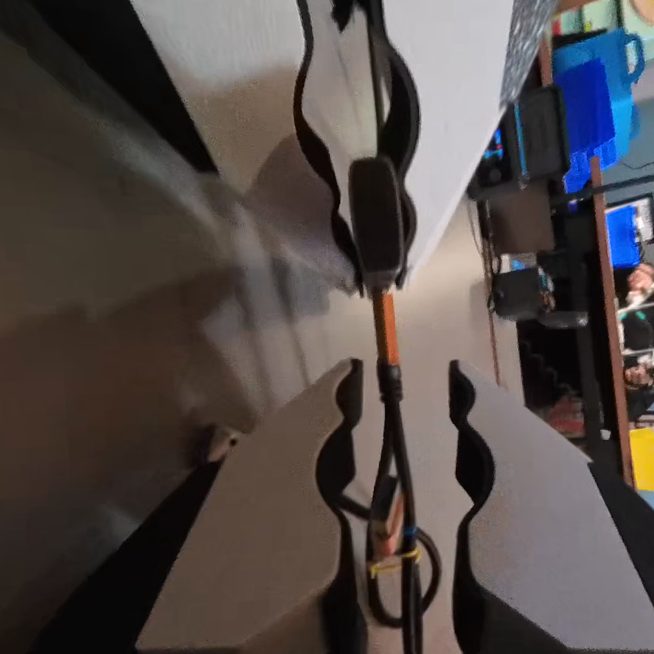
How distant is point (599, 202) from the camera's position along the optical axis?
60.92 inches

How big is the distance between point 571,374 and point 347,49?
1.57 metres

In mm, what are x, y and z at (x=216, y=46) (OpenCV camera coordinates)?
(-17, -45, 96)

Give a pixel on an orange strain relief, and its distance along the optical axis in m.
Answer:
(384, 328), 0.135 m

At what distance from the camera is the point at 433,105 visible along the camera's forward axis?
10.7 centimetres

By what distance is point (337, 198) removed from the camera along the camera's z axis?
0.12 metres

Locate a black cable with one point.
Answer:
(408, 554)

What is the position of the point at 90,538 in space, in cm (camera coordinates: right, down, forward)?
(-4.5, 4.2, 10.0)

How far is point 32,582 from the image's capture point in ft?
0.30

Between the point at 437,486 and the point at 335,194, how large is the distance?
0.688ft

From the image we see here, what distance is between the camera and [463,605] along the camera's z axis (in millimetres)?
66

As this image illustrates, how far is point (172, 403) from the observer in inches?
4.93

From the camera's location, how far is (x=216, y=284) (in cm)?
14.8

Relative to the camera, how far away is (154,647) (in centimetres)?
6.3
